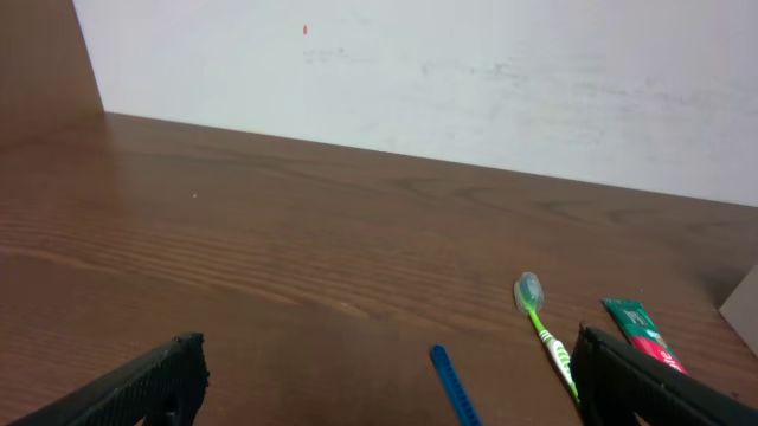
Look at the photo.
Would turning the camera left reduce the error in centring the toothbrush located at (527, 289)?
No

If the camera wanted to lean toward the toothpaste located at (628, 311), which way would it lean, right or left?
Right

